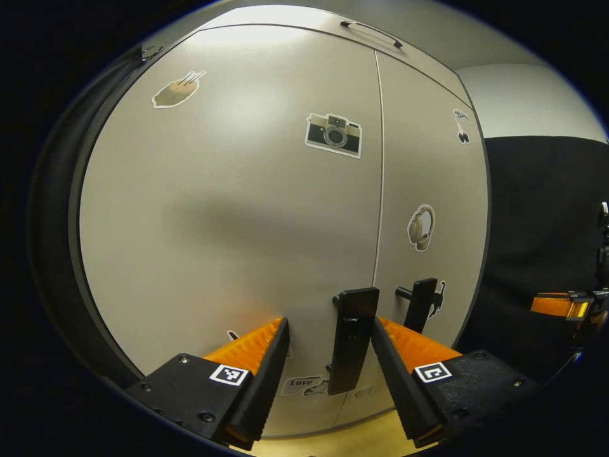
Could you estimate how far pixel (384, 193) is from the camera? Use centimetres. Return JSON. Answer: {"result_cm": 15.1}
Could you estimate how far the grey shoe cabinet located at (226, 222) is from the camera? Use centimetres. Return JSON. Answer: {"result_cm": 11.6}
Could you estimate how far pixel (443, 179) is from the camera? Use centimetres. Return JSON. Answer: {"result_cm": 17.6}
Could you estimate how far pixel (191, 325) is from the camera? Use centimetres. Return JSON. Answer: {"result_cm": 11.0}
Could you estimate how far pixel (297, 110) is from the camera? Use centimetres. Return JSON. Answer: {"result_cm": 12.4}
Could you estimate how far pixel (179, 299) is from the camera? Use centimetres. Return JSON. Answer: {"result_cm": 10.7}
